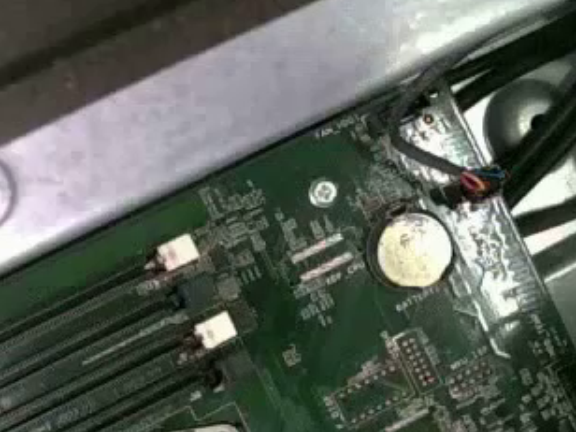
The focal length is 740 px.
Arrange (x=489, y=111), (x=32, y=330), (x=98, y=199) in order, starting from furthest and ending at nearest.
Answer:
(x=489, y=111), (x=32, y=330), (x=98, y=199)

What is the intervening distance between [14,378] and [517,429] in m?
0.134

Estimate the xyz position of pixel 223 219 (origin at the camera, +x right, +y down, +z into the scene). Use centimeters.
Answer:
(-1.7, 0.1, 19.5)

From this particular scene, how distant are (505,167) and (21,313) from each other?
13.9 centimetres

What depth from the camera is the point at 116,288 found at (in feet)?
0.619

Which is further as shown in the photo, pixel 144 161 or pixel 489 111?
pixel 489 111

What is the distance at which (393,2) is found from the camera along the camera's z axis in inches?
1.84

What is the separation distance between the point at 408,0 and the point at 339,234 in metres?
0.152

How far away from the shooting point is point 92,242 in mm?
190

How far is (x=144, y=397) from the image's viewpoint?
0.621 feet

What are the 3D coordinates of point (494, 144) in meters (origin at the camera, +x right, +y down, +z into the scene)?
(0.061, -0.021, 0.219)

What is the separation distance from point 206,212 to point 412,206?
5.4 cm

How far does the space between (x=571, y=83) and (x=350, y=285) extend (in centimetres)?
9.2

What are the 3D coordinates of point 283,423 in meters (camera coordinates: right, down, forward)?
(-0.001, 0.055, 0.196)

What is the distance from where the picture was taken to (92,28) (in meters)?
0.044

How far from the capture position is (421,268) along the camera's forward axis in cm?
19.4

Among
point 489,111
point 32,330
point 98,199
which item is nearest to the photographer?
point 98,199

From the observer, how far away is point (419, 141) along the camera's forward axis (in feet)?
0.653

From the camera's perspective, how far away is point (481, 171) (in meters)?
0.186

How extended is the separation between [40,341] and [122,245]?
0.104ft

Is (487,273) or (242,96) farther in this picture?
(487,273)

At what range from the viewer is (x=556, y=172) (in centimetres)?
22.2

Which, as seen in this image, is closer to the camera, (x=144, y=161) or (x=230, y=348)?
(x=144, y=161)
